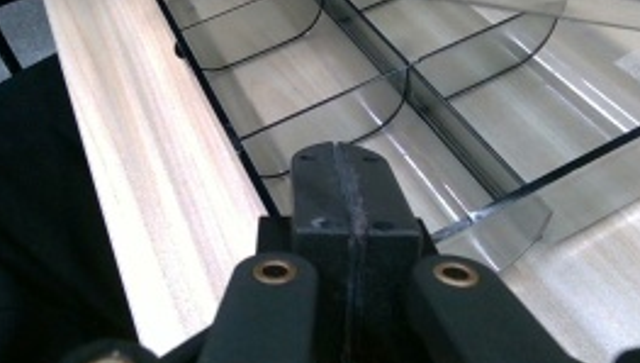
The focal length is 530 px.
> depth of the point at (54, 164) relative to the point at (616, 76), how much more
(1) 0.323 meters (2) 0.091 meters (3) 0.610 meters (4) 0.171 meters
(2) 0.091 meters
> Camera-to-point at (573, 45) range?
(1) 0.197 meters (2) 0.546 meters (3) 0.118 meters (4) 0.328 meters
(1) 0.197 meters
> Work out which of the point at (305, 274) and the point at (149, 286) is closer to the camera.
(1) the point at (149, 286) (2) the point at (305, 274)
(2) the point at (305, 274)
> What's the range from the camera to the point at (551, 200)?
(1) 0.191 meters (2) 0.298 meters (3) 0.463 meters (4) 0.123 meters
(4) 0.123 meters
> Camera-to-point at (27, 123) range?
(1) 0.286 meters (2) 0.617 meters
(1) 0.286 meters
